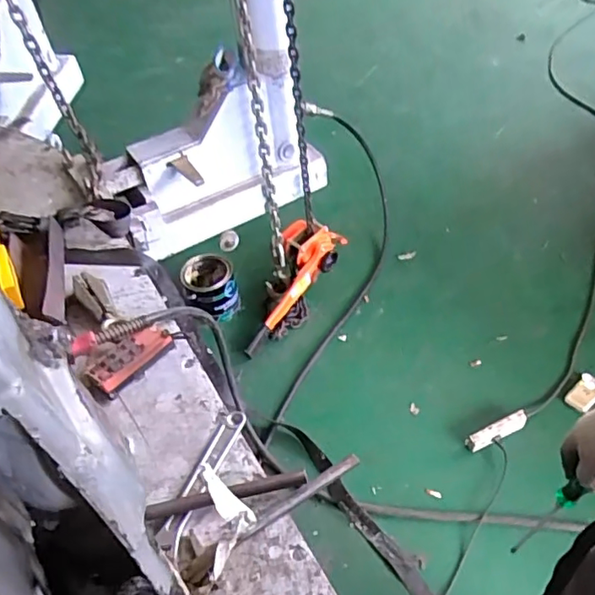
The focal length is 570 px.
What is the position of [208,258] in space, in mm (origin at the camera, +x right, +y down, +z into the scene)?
(-270, -107, 1832)

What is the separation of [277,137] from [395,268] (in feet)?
1.93

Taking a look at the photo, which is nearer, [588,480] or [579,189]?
[588,480]

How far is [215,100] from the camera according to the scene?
1.54 metres

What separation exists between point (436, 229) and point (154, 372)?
1258 millimetres

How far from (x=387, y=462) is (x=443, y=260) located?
791 millimetres

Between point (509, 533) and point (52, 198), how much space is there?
1375 millimetres

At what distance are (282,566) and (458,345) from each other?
1.03 meters

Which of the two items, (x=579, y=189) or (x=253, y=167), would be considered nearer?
(x=253, y=167)

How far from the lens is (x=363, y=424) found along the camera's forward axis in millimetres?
1523

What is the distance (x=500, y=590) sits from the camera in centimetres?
117.7

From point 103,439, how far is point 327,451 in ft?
4.08

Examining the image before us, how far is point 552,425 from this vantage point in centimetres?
147.0

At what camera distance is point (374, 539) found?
1.33m

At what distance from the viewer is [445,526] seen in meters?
1.32

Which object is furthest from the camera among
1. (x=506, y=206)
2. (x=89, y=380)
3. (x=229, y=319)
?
(x=506, y=206)

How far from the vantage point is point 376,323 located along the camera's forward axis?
5.850 ft

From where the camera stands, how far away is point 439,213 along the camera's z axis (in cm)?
208.8

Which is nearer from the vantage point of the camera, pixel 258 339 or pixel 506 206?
pixel 258 339

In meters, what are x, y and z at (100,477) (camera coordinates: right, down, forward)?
(-0.095, 0.087, 0.270)

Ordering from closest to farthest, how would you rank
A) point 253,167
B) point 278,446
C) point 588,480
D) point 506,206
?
point 588,480, point 278,446, point 253,167, point 506,206

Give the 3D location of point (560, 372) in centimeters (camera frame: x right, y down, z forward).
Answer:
(77.0, 22.0, 160.8)

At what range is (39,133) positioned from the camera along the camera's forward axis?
202.8 cm
